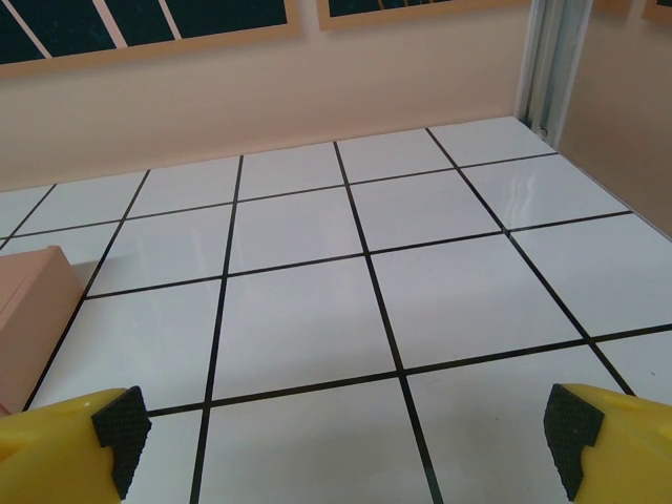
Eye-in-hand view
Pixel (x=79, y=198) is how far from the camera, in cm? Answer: 40.3cm
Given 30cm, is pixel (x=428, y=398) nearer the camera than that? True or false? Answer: true
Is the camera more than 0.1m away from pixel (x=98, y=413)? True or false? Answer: false
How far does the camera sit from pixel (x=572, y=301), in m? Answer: 0.236m
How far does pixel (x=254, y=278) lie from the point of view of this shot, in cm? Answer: 28.2cm
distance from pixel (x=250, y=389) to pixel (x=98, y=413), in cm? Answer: 14.2cm
